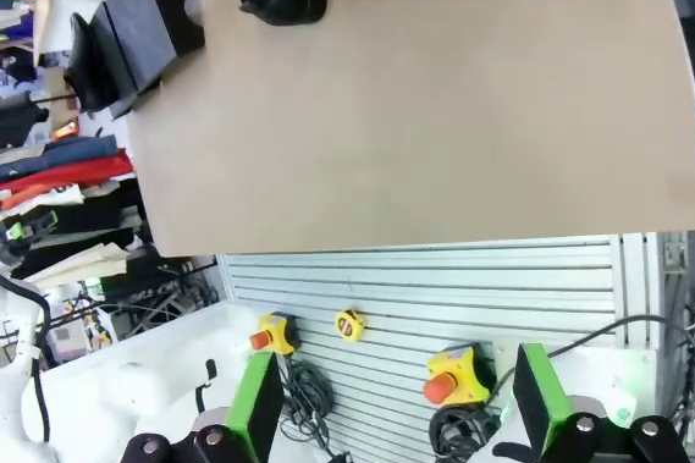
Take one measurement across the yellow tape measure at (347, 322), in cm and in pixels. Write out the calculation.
Actual span ≈ 5.9 cm
Opposite edges: (338, 313), (360, 335)
Span in the image = sqrt((360 - 338)^2 + (335 - 313)^2) = 31 px
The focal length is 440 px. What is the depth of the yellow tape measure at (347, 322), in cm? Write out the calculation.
Distance = focal length * actual span / span in the image = 440 * 5.9 / 31 = 83.7 cm
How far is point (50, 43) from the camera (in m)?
2.773
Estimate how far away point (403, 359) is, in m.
0.783
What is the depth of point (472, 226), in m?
0.458
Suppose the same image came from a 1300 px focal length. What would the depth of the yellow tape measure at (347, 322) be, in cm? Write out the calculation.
Distance = focal length * actual span / span in the image = 1300 * 5.9 / 31 = 247.4 cm
